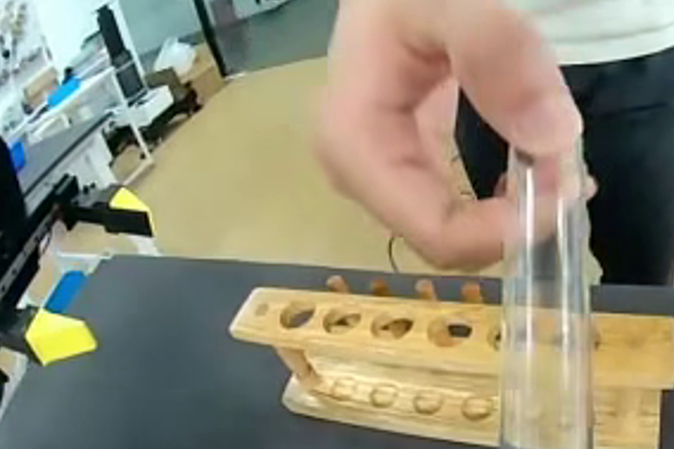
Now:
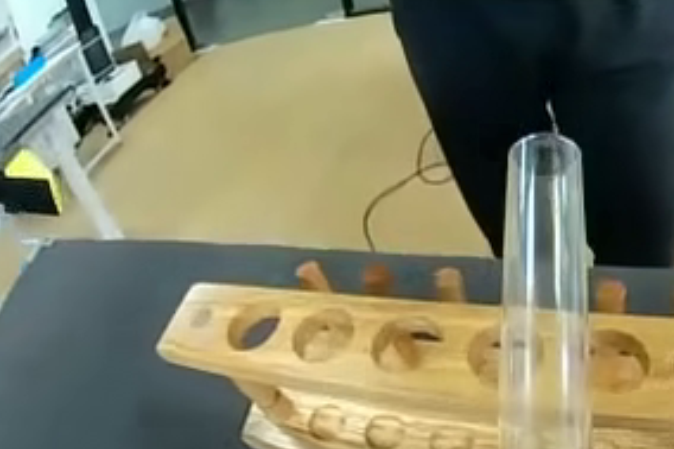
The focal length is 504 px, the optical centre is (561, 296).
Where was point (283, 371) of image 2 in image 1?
[321, 342]
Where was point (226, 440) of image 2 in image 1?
[270, 404]
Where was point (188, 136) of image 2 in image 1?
[221, 160]
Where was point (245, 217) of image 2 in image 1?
[277, 239]
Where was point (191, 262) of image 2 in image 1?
[242, 276]
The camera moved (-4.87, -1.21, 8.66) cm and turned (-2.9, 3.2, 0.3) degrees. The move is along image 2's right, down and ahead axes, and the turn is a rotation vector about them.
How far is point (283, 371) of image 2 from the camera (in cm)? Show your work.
In image 1: (321, 342)
Lens distortion: too large to triangulate
Depth ≈ 13.8 cm
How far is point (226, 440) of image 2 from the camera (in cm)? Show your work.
In image 1: (270, 404)
Lens distortion: too large to triangulate
Depth ≈ 20.5 cm
